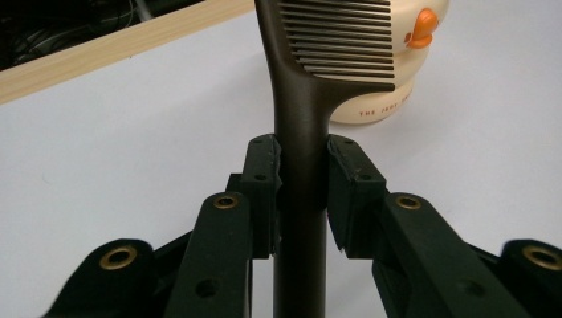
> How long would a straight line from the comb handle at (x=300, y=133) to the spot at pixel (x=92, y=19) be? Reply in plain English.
Measured point to point, the comb handle at (x=300, y=133) and the spot at pixel (x=92, y=19) are 172.3 centimeters apart.
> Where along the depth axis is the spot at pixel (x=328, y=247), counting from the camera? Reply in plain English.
The distance from the camera to the spot at pixel (x=328, y=247) comes out to 18.2 centimeters.
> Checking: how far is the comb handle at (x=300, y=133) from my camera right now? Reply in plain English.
Relative to the camera, the comb handle at (x=300, y=133) sits at a depth of 9.9 centimeters.
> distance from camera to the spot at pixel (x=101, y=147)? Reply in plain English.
The estimated depth of the spot at pixel (x=101, y=147) from the camera is 23.4 centimeters.
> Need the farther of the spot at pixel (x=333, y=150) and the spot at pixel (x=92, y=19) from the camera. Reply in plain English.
As for the spot at pixel (x=333, y=150) and the spot at pixel (x=92, y=19), the farther away is the spot at pixel (x=92, y=19).
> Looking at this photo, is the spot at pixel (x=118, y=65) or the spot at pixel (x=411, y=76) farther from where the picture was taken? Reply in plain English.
Depth comparison of the spot at pixel (x=118, y=65) and the spot at pixel (x=411, y=76): the farther is the spot at pixel (x=118, y=65).
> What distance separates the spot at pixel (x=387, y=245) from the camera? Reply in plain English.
Measured from the camera, the spot at pixel (x=387, y=245) is 7.2 centimeters away.
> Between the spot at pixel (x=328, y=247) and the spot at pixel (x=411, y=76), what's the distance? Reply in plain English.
The Euclidean distance from the spot at pixel (x=328, y=247) to the spot at pixel (x=411, y=76) measures 13.3 centimeters.
